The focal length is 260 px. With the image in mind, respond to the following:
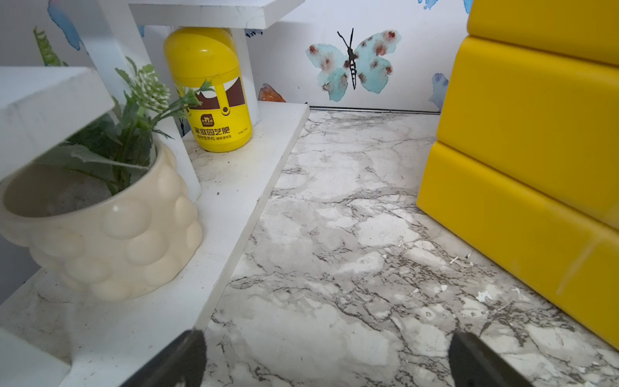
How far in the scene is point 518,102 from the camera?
15.2 cm

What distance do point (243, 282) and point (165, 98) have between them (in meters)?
0.147

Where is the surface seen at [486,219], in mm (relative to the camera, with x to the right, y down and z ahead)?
(142, 20, 201)

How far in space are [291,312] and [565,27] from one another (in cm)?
23.0

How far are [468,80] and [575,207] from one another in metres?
0.098

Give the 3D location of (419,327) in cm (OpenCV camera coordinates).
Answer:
(8.0, 9.1, 18.5)

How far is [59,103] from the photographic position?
0.105m

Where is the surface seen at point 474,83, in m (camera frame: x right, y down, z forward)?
(0.111, -0.069, 0.170)

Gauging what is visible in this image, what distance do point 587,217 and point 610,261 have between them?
27 millimetres

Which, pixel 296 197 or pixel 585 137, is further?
pixel 296 197

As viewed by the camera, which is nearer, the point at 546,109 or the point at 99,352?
the point at 546,109

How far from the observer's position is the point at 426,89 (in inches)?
17.20

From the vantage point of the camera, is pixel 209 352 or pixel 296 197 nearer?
pixel 209 352

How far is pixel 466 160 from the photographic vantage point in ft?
0.645

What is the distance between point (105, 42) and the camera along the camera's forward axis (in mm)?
185

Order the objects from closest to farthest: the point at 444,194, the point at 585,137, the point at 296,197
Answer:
the point at 585,137 → the point at 444,194 → the point at 296,197

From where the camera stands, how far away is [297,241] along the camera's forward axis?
0.814ft

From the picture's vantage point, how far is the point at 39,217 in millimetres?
151

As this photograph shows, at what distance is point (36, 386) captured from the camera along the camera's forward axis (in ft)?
0.525

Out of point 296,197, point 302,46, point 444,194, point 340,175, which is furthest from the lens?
point 302,46

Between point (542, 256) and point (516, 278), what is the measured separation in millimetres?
39

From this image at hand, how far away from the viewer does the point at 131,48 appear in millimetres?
193

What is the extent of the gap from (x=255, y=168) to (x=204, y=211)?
0.076 metres
